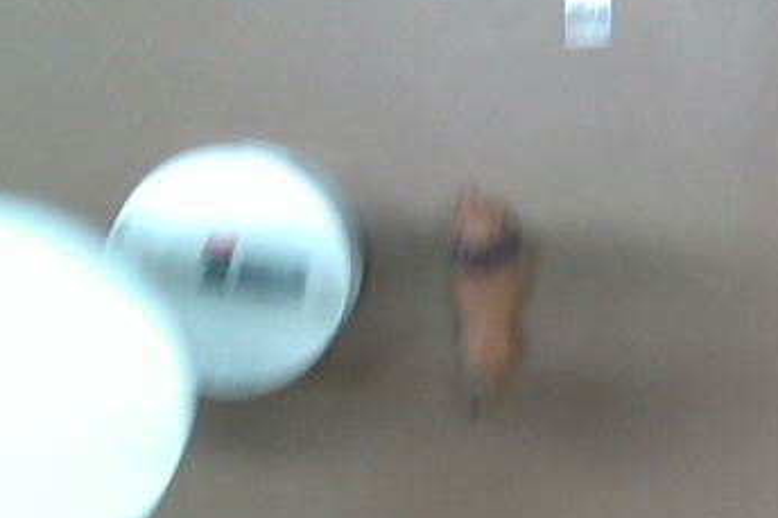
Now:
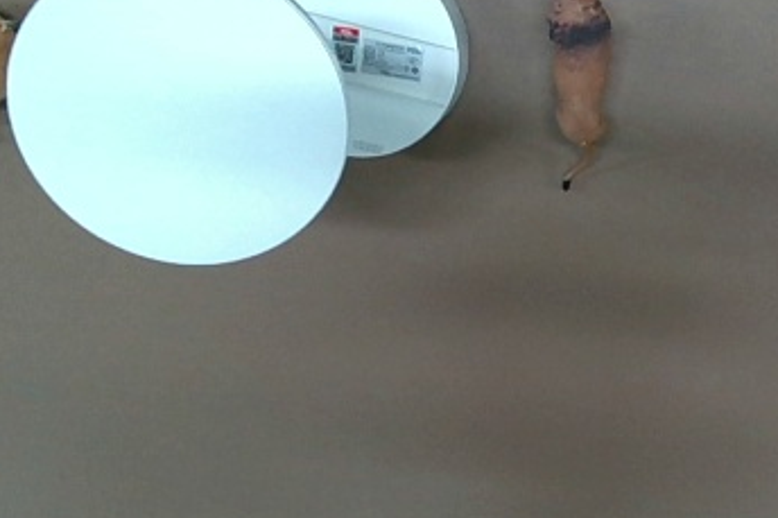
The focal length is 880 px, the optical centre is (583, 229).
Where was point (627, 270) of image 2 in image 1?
[547, 500]
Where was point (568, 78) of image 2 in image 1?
[475, 296]
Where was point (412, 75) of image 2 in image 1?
[295, 293]
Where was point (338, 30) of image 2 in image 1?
[210, 243]
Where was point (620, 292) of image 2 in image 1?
out of view
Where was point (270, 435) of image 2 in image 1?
out of view
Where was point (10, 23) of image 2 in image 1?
out of view
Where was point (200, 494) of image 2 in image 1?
out of view
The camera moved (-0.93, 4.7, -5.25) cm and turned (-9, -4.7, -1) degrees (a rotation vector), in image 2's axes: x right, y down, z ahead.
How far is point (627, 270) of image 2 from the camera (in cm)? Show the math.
Same point in image 1: (547, 500)
Lens distortion: small
With the camera's turn undone = (547, 500) rotated by (9, 4.7, 1) degrees = (616, 354)
Shift in y = 354 - 270 = 84 px
Pixels from centre = 354 - 229 = 125 px
Depth = (focal length * move down - pixels from centre * move ahead) / shift = (880 * 4.7 - 125 * (-5.25)) / 84 = (4136 - (-656.25)) / 84 = 4792.25 / 84 = 57.1 cm
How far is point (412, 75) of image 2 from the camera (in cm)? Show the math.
Same point in image 1: (295, 293)
Lens distortion: small
With the camera's turn undone = (295, 293) rotated by (9, 4.7, 1) degrees = (373, 150)
Shift in y = 150 - 75 = 75 px
Pixels from centre = 150 - 229 = -79 px
Depth = (focal length * move down - pixels from centre * move ahead) / shift = (880 * 4.7 - (-79) * (-5.25)) / 75 = (4136 - 414.75) / 75 = 3721.25 / 75 = 49.6 cm
